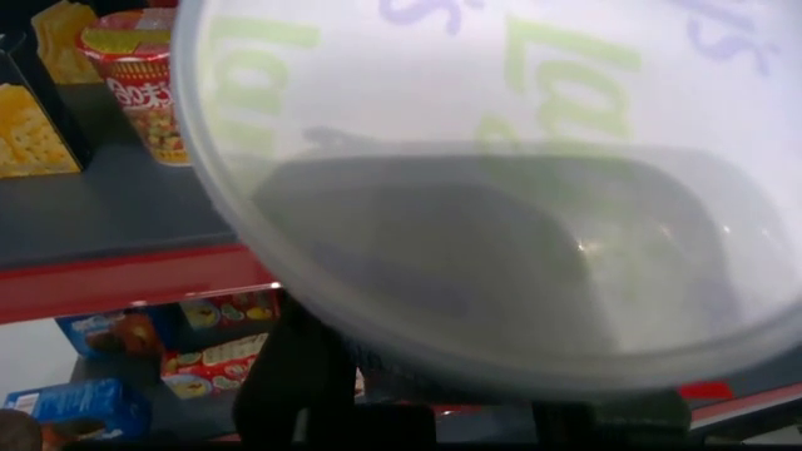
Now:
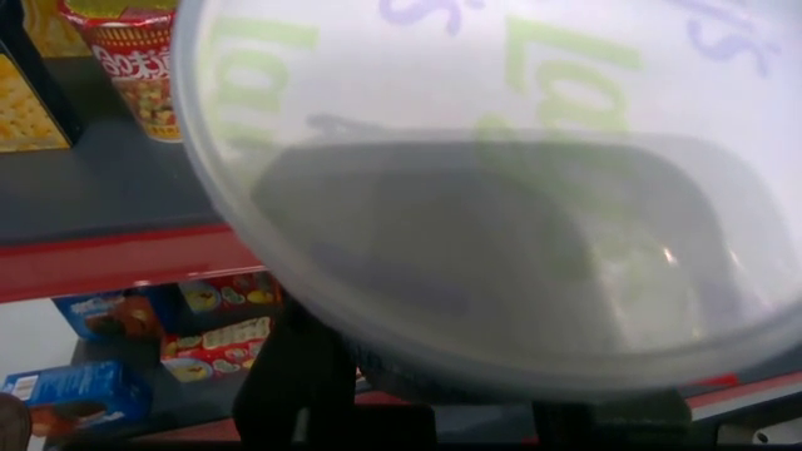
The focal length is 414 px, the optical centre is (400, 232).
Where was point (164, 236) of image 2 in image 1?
[171, 256]
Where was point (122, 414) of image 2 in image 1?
[121, 431]
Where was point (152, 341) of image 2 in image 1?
[151, 358]
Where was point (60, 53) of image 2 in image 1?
[71, 80]
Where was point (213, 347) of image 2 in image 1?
[213, 364]
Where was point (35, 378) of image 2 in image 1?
[36, 396]
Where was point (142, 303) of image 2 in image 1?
[142, 320]
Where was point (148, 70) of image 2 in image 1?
[158, 100]
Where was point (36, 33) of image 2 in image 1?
[50, 61]
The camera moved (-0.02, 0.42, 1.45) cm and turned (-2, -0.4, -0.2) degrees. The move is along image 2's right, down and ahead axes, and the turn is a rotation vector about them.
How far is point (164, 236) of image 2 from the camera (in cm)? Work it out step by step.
Same point in image 1: (171, 256)
Lens distortion: small
With the camera's turn undone = (171, 256) rotated by (2, 0.4, 0.2) degrees = (175, 241)
Parallax in x = 175 - 164 = 11 px
Pixels from centre = 175 - 400 = -225 px
Depth = (focal length * move right - pixels from centre * move ahead) / parallax = (414 * (-0.02) - (-225) * 1.45) / 11 = (-8.28 - (-326.25)) / 11 = 317.97 / 11 = 28.9 cm
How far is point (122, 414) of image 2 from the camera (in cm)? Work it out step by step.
Same point in image 1: (121, 431)
Lens distortion: small
With the camera's turn undone = (121, 431) rotated by (2, 0.4, 0.2) degrees = (129, 412)
Parallax in x = 129 - 122 = 7 px, too small to triangulate
Depth: about 53.4 cm
